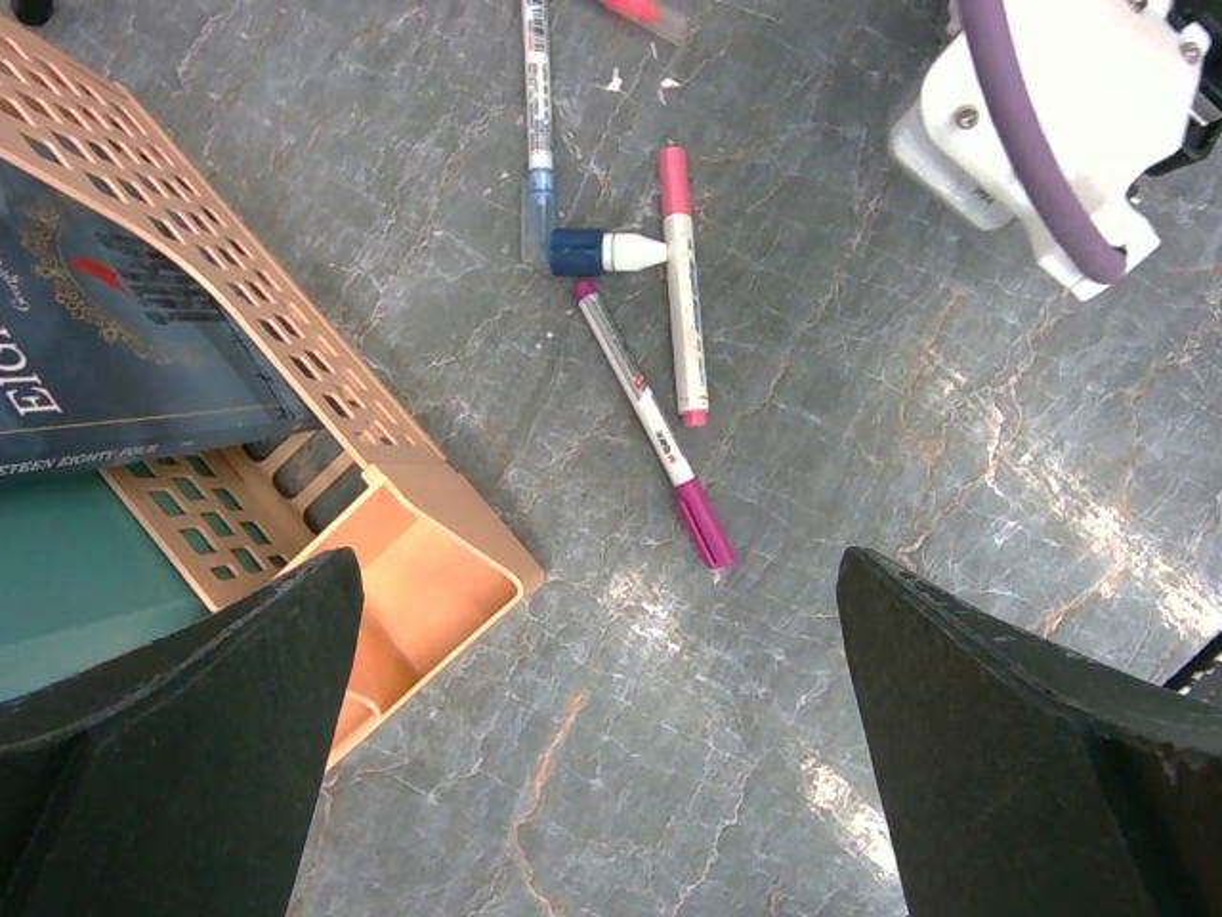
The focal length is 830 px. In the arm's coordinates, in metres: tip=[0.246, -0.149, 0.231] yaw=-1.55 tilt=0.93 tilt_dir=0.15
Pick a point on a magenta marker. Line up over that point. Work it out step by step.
Magenta marker: at (716, 553)
Spot straight below the gripper: (688, 522)
Error right in the image ≈ 0.012 m
Error up in the image ≈ -0.013 m
Image right, in the arm's axes = (cos(yaw), sin(yaw)) = (cos(-1.55), sin(-1.55)) = (0.021, -1.000)
Image up, in the arm's axes = (-sin(yaw), cos(yaw)) = (1.000, 0.021)
Move = error right · image right + error up · image up = 0.012 · (0.021, -1.000) + (-0.013) · (1.000, 0.021) = (-0.013, -0.012) m
Target = tip + move = (0.246, -0.149) + (-0.013, -0.012) = (0.233, -0.161) m
Length of the move = √((-0.013)² + (-0.012)²) = 0.018 m
Already lined up (within 0.02 m)? 0.018 < 0.02, so yes
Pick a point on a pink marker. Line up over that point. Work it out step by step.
Pink marker: at (671, 163)
Spot straight below the gripper: (688, 522)
Error right in the image ≈ -0.005 m
Error up in the image ≈ 0.157 m
Image right, in the arm's axes = (cos(yaw), sin(yaw)) = (cos(-1.55), sin(-1.55)) = (0.021, -1.000)
Image up, in the arm's axes = (-sin(yaw), cos(yaw)) = (1.000, 0.021)
Move = error right · image right + error up · image up = -0.005 · (0.021, -1.000) + 0.157 · (1.000, 0.021) = (0.157, 0.008) m
Target = tip + move = (0.246, -0.149) + (0.157, 0.008) = (0.403, -0.141) m
Length of the move = √(0.157² + 0.008²) = 0.157 m
Already lined up (within 0.02 m)? 0.157 ≥ 0.02, so no
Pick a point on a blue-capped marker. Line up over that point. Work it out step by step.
Blue-capped marker: at (587, 253)
Spot straight below the gripper: (688, 522)
Error right in the image ≈ -0.042 m
Error up in the image ≈ 0.117 m
Image right, in the arm's axes = (cos(yaw), sin(yaw)) = (cos(-1.55), sin(-1.55)) = (0.021, -1.000)
Image up, in the arm's axes = (-sin(yaw), cos(yaw)) = (1.000, 0.021)
Move = error right · image right + error up · image up = -0.042 · (0.021, -1.000) + 0.117 · (1.000, 0.021) = (0.116, 0.044) m
Target = tip + move = (0.246, -0.149) + (0.116, 0.044) = (0.362, -0.105) m
Length of the move = √(0.116² + 0.044²) = 0.124 m
Already lined up (within 0.02 m)? 0.124 ≥ 0.02, so no
